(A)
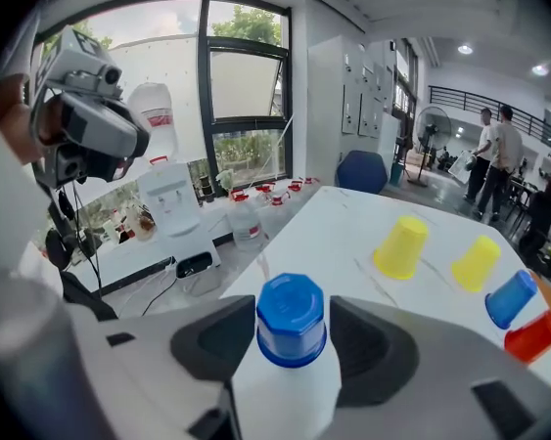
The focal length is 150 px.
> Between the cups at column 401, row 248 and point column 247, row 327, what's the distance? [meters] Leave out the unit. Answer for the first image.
0.21
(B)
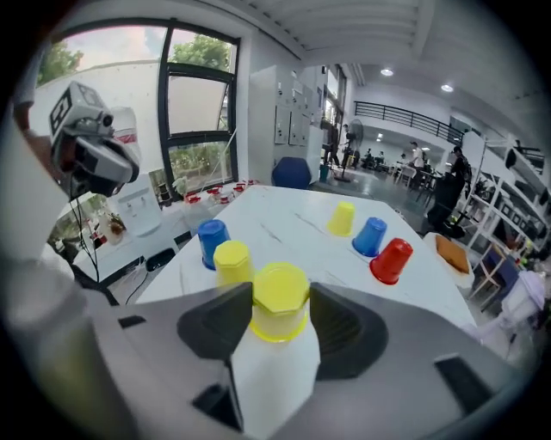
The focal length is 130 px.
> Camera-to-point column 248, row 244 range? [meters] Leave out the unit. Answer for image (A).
1.33
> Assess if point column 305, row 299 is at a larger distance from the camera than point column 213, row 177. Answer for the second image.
no
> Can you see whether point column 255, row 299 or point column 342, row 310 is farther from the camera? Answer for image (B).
point column 255, row 299
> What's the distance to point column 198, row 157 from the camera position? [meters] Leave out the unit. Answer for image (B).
1.45
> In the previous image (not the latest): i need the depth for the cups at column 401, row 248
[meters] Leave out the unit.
0.16
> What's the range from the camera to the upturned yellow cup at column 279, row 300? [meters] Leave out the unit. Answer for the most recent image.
0.10
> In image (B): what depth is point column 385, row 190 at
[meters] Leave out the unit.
2.75
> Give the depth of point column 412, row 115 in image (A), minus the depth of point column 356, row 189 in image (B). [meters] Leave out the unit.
0.58
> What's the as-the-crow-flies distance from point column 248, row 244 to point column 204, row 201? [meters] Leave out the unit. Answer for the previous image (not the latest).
0.63
